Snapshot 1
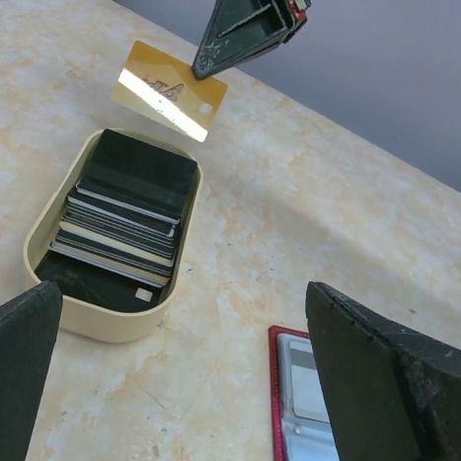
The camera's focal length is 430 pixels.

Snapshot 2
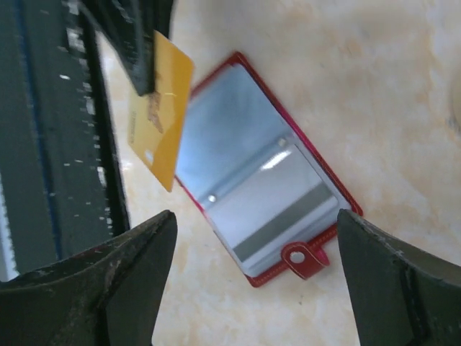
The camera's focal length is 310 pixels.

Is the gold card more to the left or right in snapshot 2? left
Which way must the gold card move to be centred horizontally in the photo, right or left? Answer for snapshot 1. right
